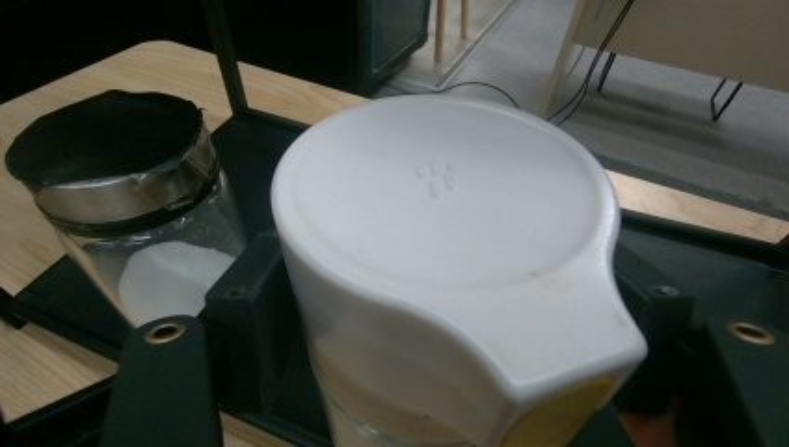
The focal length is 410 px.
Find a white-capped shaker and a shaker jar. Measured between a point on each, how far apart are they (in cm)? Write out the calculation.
White-capped shaker: at (445, 203), depth ~ 5.7 cm
Shaker jar: at (114, 161), depth ~ 11.7 cm
Difference across the image ~ 9.0 cm
Depth difference = 11.7 - 5.7 = 6.0 cm
Straight-line distance = sqrt(difference across the image**2 + depth difference**2) = sqrt(9.0**2 + 6.0**2) = 10.8 cm
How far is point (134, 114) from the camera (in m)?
0.135
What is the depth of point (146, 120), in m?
0.132
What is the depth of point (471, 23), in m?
2.177
